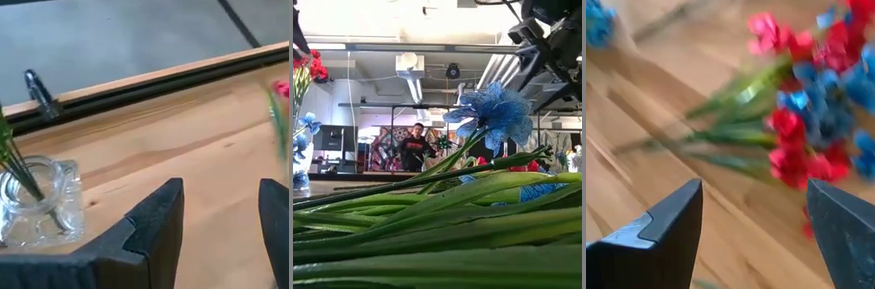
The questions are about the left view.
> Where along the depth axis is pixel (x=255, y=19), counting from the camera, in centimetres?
192.5 centimetres
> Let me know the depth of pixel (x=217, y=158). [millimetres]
415 millimetres
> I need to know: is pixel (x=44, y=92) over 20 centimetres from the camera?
Yes
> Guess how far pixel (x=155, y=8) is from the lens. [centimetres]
184.2 centimetres
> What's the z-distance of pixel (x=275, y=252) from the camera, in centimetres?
8.4 centimetres
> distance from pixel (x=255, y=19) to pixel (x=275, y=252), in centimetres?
214.3 centimetres
